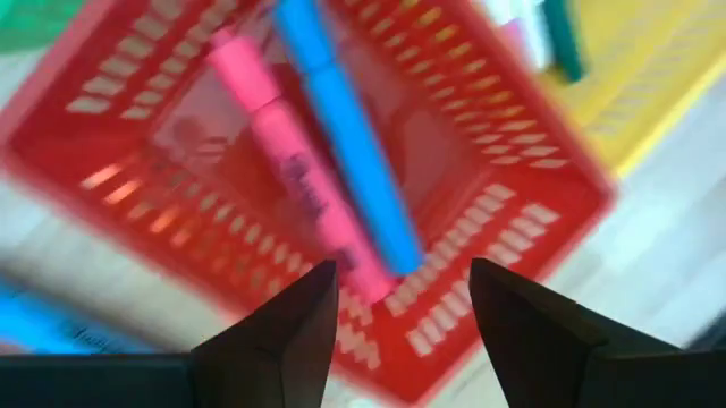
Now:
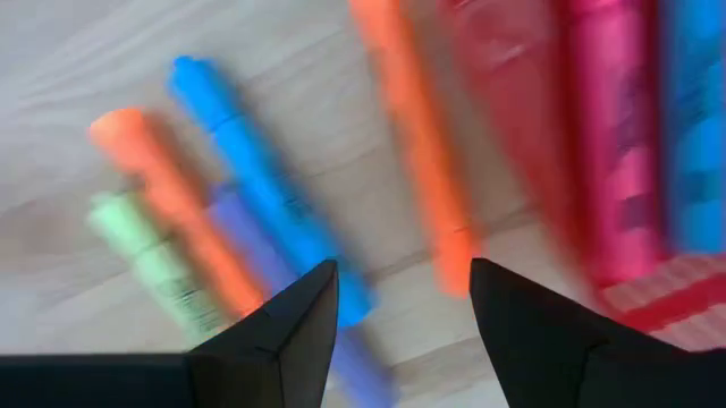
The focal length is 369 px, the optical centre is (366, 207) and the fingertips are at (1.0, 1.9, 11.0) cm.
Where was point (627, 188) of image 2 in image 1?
[336, 240]
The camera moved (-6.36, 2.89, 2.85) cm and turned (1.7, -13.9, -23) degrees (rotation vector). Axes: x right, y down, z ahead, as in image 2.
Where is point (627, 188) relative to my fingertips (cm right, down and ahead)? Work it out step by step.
Same point in image 1: (336, 240)
Lens distortion: small
Without the rotation = (336, 240) rotated by (-1.7, 13.9, 23) degrees = (411, 254)
Shift in x = 411 - 627 = -216 px
Pixels from centre = 411 - 366 = 45 px
Depth = (focal length × move right - pixels from centre × move ahead) / shift = (369 × (-6.36) - 45 × 2.85) / (-216) = (-2346.84 - 128.25) / (-216) = -2475.09 / (-216) = 11.5 cm
Right of the camera ≈ 8.3 cm
Down from the camera ≈ -0.6 cm
Offset = (right, down, depth) - fingertips = (8.3, -0.6, 11.5) - (1.0, 1.9, 11.0) = (7.3, -2.5, 0.5) cm
Between the fingers? no
